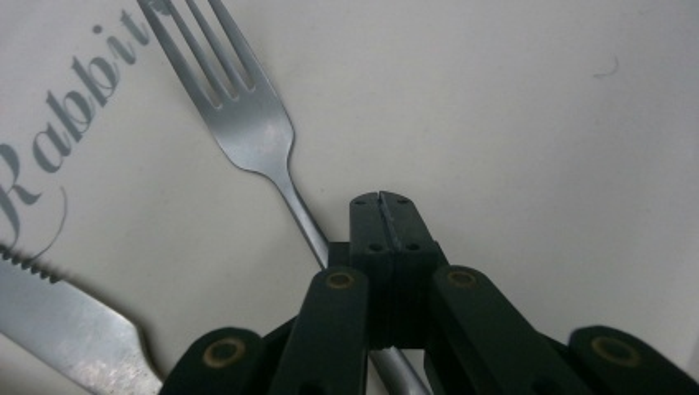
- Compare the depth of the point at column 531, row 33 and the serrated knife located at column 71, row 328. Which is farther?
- The point at column 531, row 33 is farther.
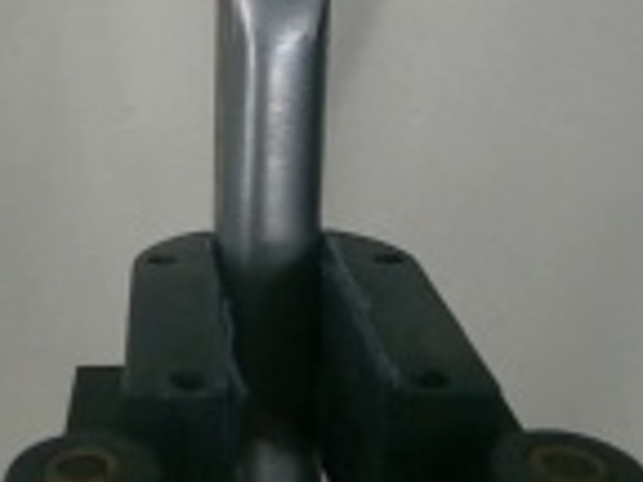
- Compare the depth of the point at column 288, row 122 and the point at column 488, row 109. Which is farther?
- The point at column 488, row 109 is farther.
